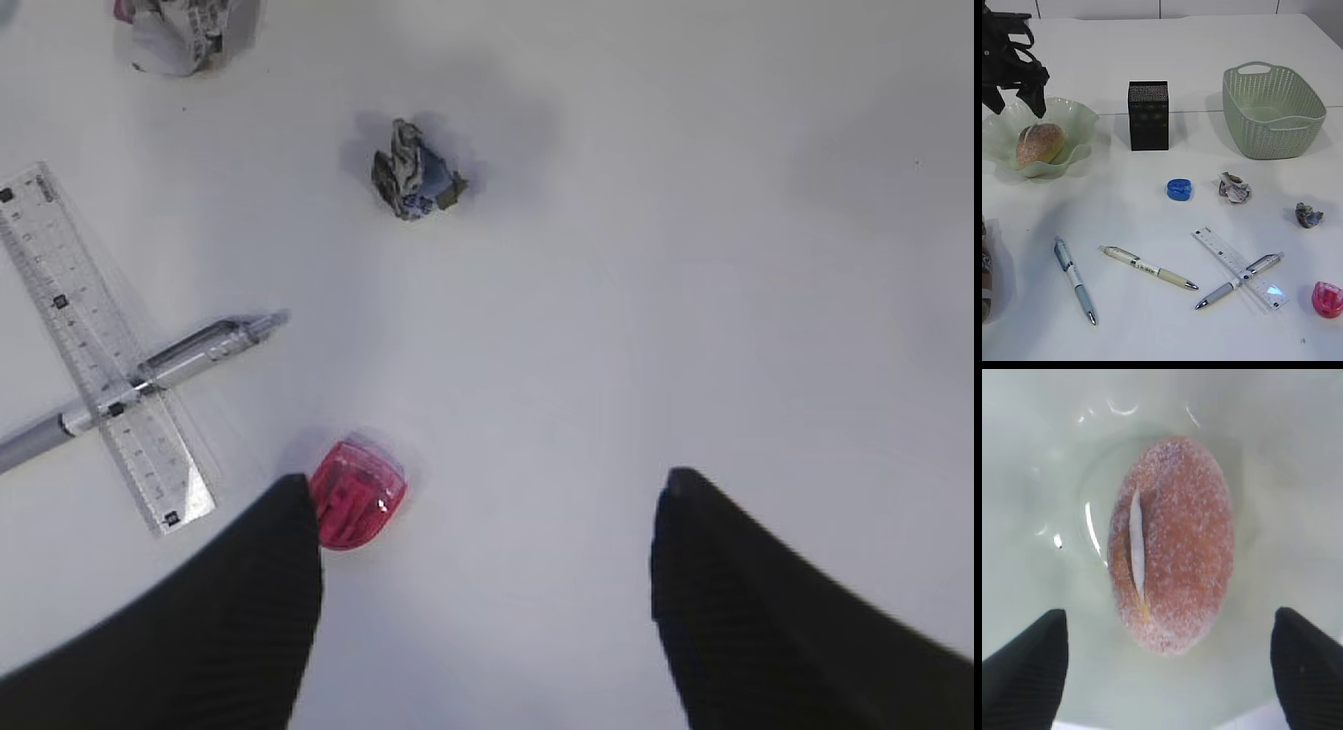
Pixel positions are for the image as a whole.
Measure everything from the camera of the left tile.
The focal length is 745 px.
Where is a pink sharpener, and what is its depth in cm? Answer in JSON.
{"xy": [358, 493], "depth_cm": 31.1}
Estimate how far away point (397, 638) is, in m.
0.330
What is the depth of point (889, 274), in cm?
33.1
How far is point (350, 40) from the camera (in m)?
0.313
